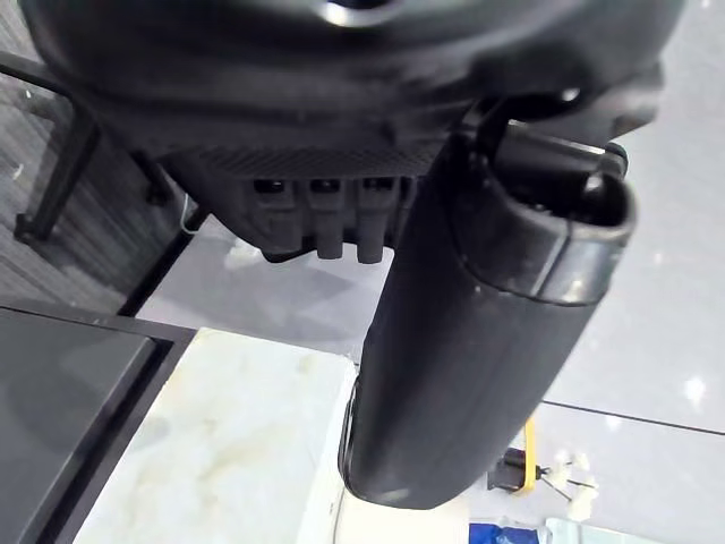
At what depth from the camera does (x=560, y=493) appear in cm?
64.3

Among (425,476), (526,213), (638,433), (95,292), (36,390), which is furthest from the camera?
(95,292)

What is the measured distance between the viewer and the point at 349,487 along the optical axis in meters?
0.082

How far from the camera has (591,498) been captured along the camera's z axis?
2.096 feet

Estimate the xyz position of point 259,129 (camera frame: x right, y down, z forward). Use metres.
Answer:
(-0.018, -0.024, 0.053)

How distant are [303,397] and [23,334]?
1.037 feet

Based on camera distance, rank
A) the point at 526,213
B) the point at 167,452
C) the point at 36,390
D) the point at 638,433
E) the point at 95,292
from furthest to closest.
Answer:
1. the point at 95,292
2. the point at 638,433
3. the point at 36,390
4. the point at 167,452
5. the point at 526,213

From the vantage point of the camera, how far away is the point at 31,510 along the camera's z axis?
25.2 centimetres

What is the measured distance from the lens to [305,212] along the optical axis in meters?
0.130

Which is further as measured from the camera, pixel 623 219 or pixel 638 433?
pixel 638 433

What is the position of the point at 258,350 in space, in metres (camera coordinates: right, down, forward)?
(-0.109, 0.057, 0.311)

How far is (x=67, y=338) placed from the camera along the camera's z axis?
0.345m

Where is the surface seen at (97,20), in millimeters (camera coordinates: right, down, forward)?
(-33, -31, 40)

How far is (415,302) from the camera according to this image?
52 millimetres

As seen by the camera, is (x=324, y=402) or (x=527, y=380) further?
(x=324, y=402)

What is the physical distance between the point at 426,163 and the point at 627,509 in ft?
2.685

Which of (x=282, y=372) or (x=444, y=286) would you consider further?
(x=282, y=372)

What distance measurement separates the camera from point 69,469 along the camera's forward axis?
0.879 feet

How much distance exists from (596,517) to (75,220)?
1.289m

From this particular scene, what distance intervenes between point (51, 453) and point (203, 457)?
0.133 meters

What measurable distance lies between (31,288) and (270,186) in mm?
1034

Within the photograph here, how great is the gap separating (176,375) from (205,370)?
0.085 ft

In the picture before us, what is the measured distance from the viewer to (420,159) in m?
0.070
